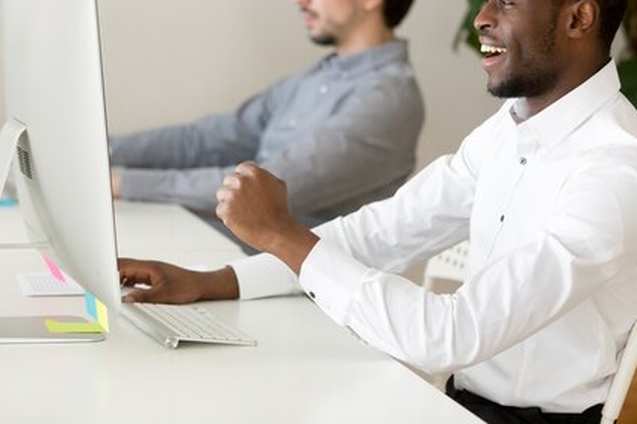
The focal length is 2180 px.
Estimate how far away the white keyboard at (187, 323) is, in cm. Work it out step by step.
Opposite edges: (120, 311), (255, 344)
Physical size ≈ 19.5 cm
Apparent size = √((255 − 120)² + (344 − 311)²) = 139 px
Distance = focal length × physical size ÷ apparent size = 2180 × 19.5 ÷ 139 = 305.8 cm
